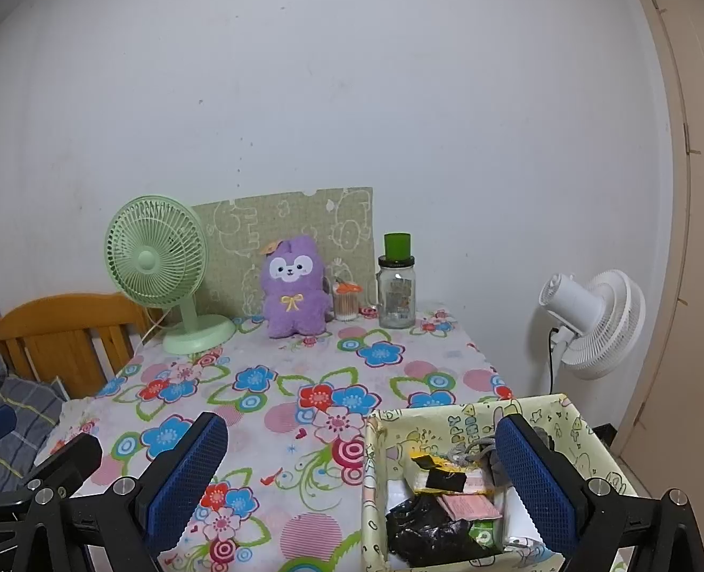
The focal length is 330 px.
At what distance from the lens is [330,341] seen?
2.026 ft

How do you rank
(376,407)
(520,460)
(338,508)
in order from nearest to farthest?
1. (520,460)
2. (338,508)
3. (376,407)

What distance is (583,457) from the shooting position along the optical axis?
0.195m

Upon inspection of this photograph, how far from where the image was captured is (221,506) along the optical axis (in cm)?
26.2

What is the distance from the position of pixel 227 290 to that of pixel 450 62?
0.773 meters

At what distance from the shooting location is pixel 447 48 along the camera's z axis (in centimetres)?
61.3

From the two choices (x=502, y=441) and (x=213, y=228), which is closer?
(x=502, y=441)

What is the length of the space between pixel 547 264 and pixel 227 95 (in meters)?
0.907

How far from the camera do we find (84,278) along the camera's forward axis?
710 mm

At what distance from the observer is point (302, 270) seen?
2.181 ft

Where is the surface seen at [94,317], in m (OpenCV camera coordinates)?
(-0.725, 0.064, 0.712)

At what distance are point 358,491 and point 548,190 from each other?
0.813m

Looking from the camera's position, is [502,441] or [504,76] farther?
[504,76]

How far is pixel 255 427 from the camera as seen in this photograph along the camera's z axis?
38.8cm

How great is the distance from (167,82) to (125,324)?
648mm

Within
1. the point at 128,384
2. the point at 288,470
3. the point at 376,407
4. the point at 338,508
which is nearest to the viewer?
the point at 338,508

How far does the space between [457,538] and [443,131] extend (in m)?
0.750

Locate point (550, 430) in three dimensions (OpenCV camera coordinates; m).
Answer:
(0.196, 0.136, 0.257)

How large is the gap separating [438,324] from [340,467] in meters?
0.414

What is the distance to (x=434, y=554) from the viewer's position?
0.168m

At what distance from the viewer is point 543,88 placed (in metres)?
0.639

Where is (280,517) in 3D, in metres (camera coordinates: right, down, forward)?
(-0.071, 0.219, 0.252)

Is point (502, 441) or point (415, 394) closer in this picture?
point (502, 441)
